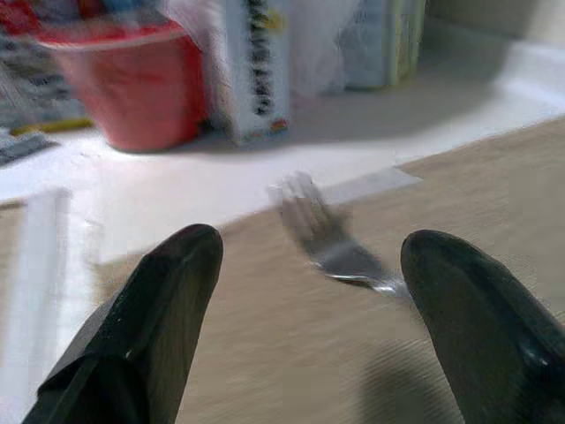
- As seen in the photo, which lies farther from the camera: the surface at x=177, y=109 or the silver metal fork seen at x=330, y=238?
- The surface at x=177, y=109.
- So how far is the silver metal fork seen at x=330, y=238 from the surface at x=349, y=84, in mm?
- About 202 mm.
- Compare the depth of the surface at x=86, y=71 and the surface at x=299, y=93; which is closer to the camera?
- The surface at x=86, y=71.
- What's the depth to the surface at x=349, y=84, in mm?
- About 333 mm.
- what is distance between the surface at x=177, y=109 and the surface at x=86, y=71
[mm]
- About 63 mm.
